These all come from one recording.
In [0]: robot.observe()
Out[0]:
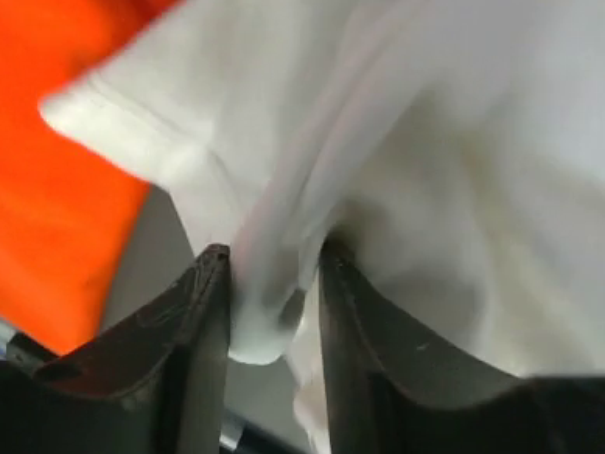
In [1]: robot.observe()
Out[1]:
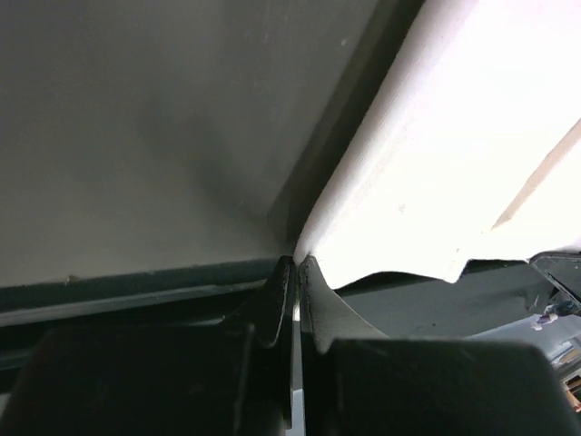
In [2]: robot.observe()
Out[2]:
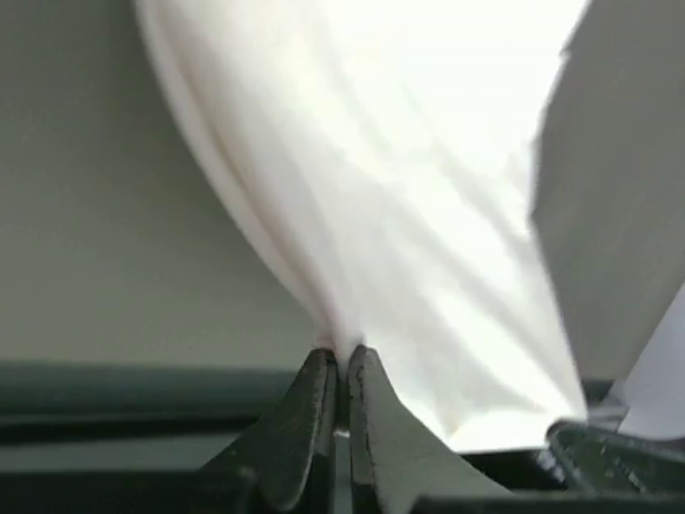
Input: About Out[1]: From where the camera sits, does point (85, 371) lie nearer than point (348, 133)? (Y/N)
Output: Y
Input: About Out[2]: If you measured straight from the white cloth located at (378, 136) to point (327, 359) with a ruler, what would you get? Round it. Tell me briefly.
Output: I get 14 cm.
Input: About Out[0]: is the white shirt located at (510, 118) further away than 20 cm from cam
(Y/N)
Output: N
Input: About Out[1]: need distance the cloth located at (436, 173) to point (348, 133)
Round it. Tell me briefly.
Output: Just about 5 cm.
